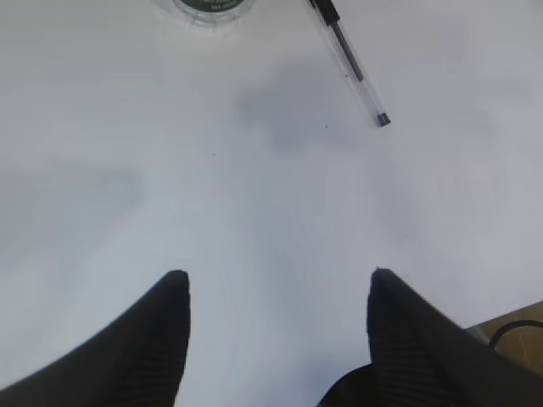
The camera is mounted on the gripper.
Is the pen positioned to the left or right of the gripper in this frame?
Right.

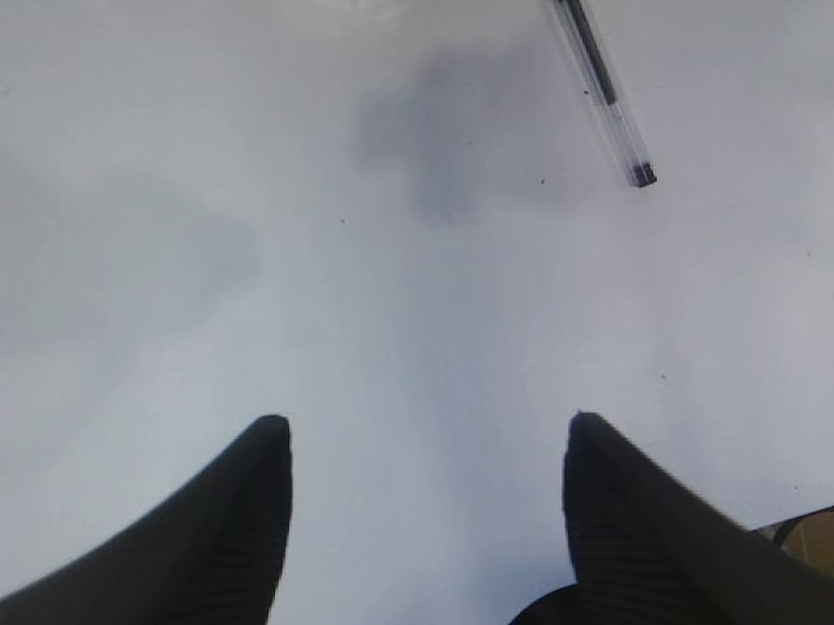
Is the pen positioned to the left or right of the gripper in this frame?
Right.

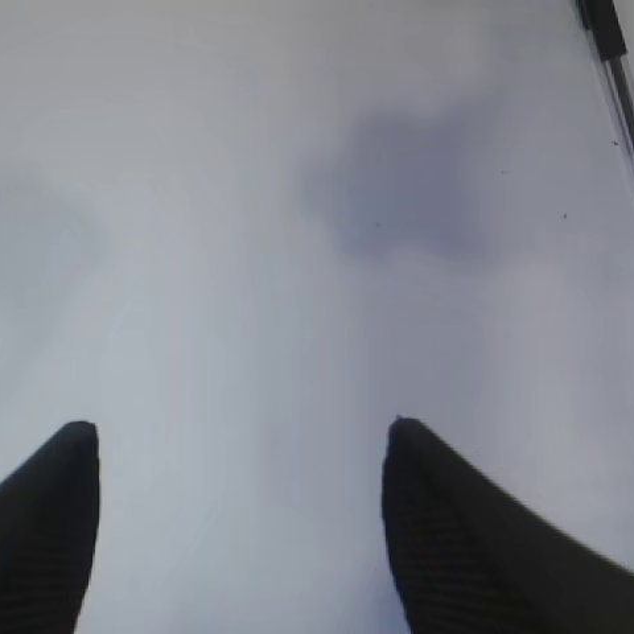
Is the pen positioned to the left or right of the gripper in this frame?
Right.

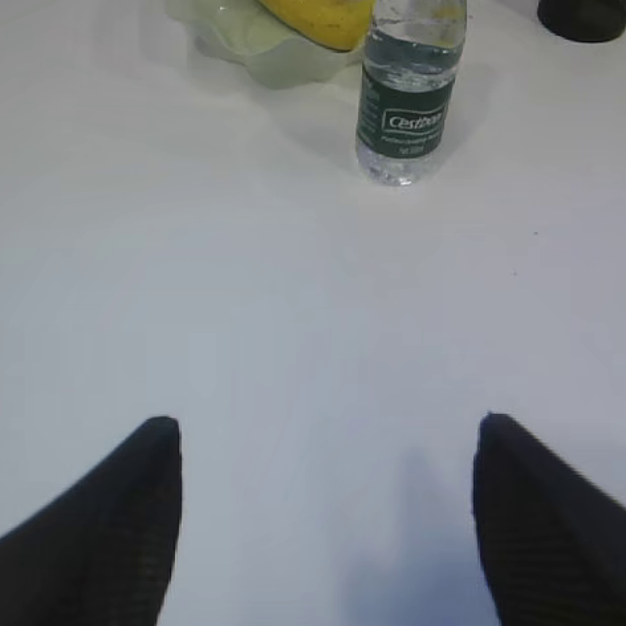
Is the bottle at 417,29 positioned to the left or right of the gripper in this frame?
Right.

